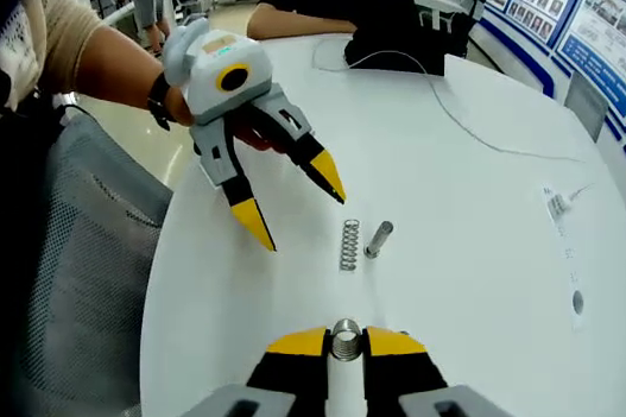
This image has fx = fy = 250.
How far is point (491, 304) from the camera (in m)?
0.241
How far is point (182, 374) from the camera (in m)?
0.162
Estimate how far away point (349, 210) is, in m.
0.278
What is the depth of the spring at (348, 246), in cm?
27.0
